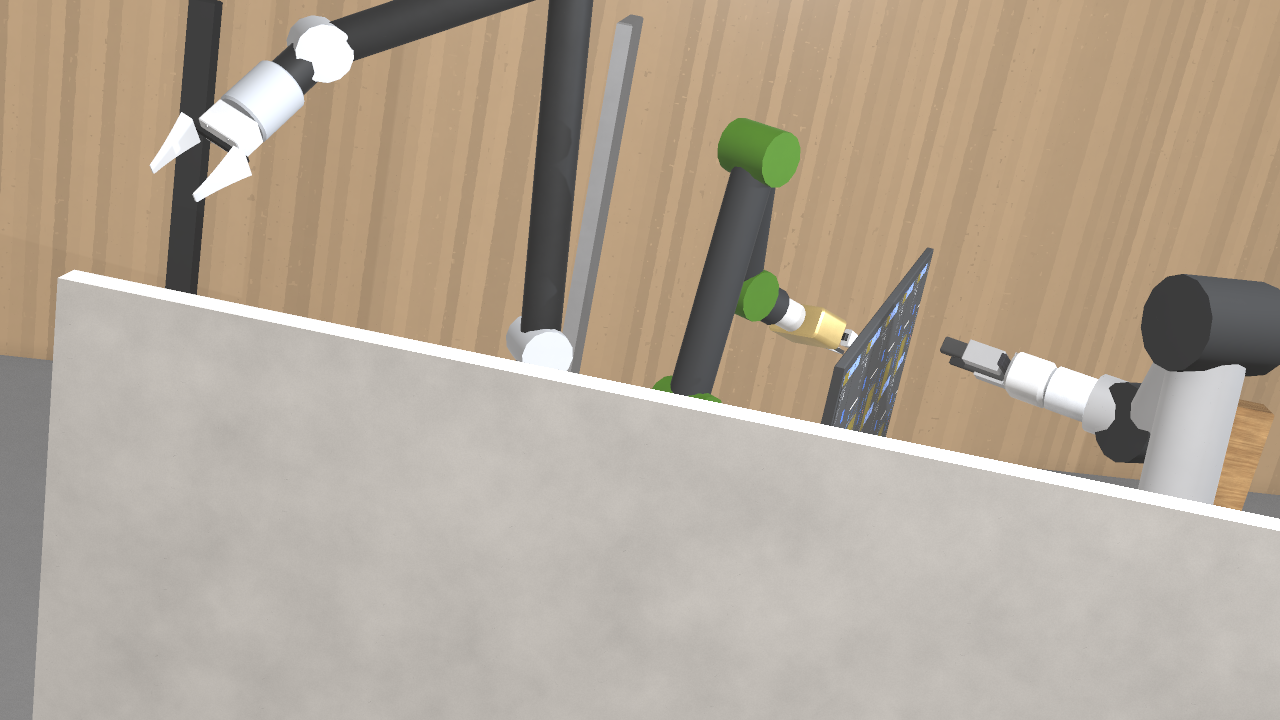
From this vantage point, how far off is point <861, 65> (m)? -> 4.51
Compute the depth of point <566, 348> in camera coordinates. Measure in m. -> 1.93
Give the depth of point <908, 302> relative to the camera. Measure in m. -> 1.43
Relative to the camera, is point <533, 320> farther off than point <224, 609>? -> Yep
